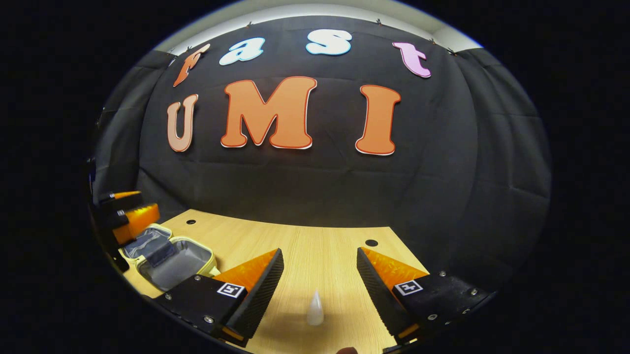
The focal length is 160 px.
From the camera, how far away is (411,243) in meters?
0.636

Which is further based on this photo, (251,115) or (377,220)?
(377,220)

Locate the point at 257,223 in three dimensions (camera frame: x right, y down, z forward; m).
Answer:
(-0.262, 0.216, 0.658)

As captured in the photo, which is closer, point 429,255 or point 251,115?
point 251,115

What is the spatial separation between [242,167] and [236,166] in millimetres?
27

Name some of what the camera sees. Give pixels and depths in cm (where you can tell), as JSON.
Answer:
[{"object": "table", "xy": [325, 246], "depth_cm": 53.2}, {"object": "small white tube", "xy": [315, 309]}]

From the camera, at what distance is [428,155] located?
0.538 m

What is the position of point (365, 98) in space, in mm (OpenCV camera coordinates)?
(178, -335, 469)

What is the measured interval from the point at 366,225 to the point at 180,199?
980 millimetres

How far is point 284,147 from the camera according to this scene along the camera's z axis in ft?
1.735

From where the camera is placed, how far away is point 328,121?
49.9cm

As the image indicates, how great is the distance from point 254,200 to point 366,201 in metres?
0.463

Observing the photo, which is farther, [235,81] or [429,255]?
[429,255]

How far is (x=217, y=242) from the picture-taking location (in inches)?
18.91

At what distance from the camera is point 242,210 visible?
649mm

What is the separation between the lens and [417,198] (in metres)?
0.605

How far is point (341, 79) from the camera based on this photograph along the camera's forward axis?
0.444m

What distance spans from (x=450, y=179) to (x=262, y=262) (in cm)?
73.0
